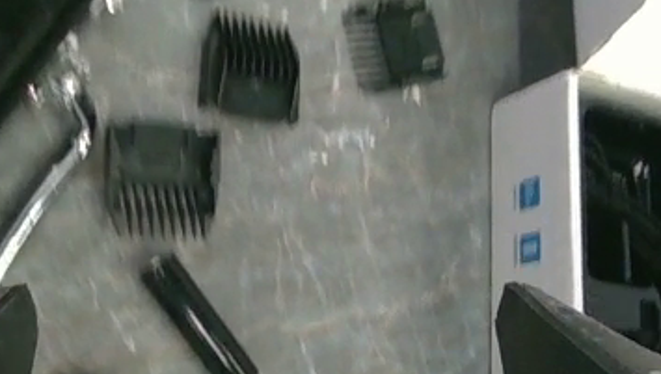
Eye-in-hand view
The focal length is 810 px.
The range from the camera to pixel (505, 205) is 44 cm.
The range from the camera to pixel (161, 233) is 35 cm.
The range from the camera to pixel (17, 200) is 32 cm.
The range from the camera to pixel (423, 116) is 44 cm.
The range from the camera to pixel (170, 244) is 35 cm.
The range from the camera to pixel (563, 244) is 40 cm.
